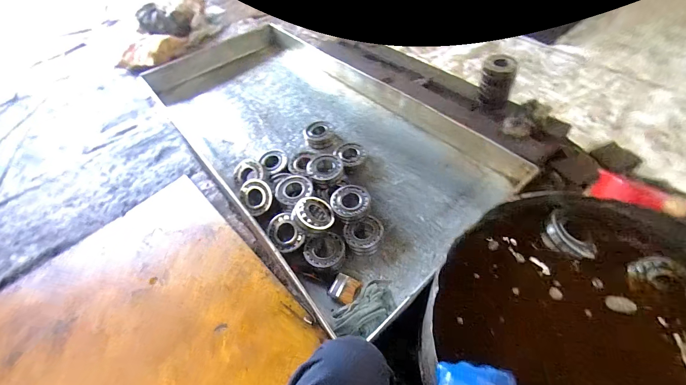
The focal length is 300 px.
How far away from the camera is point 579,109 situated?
4.069 feet

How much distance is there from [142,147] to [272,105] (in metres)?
0.647

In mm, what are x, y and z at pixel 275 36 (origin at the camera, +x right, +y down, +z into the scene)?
(-348, -807, 1534)

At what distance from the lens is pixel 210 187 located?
1204 mm

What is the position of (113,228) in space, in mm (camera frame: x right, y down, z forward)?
(-861, 134, 1117)

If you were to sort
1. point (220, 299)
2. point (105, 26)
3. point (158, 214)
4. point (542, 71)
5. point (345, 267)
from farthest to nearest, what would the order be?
1. point (105, 26)
2. point (542, 71)
3. point (158, 214)
4. point (220, 299)
5. point (345, 267)

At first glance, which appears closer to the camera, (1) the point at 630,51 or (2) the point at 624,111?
(2) the point at 624,111

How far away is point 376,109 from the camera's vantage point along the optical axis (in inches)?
47.54

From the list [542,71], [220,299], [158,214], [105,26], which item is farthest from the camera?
[105,26]

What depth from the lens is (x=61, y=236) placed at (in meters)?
1.136

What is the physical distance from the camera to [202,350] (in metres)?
0.847

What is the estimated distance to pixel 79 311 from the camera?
0.944m

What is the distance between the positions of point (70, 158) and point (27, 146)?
10.95 inches

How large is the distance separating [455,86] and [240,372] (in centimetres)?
132.2

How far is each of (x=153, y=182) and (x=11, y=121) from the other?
99.4 cm

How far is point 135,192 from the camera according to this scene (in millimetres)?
1223

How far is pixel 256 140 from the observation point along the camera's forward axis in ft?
3.811

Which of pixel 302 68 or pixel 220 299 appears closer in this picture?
pixel 220 299

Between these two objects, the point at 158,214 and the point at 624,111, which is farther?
the point at 624,111

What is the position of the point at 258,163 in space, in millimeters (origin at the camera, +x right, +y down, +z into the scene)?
(-281, -95, 987)

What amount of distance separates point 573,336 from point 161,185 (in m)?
1.381

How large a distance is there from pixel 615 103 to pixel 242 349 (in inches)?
69.89

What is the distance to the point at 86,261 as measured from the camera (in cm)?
103.3
